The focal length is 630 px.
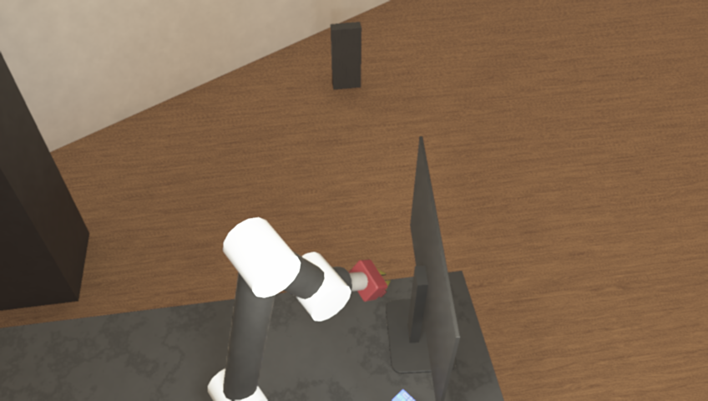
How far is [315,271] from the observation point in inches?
49.64

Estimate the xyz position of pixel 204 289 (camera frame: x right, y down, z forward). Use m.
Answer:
(-0.679, 0.403, 2.869)

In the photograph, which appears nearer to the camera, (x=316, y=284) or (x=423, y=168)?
(x=316, y=284)

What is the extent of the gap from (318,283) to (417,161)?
47.0cm

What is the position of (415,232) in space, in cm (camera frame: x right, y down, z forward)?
(16.3, 8.5, 168.3)

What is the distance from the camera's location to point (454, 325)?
1.189 metres

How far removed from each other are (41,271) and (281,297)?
4.546 feet

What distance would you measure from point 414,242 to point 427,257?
0.711ft

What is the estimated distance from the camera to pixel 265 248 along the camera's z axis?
110.6 cm

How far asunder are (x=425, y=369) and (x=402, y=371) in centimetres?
6.1

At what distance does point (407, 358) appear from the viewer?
5.415 feet

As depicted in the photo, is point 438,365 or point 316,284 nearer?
point 316,284

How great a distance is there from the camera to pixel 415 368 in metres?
1.633

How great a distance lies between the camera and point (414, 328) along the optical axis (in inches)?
64.07

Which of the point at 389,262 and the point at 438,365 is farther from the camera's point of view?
the point at 389,262

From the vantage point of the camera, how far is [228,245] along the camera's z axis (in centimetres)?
114.0

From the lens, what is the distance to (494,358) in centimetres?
264.2
